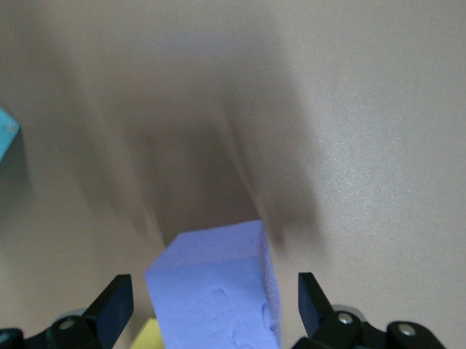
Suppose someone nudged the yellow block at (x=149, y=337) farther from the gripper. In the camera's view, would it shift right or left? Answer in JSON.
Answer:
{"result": "left"}
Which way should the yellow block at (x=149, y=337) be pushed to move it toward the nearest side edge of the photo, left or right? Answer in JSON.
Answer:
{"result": "left"}
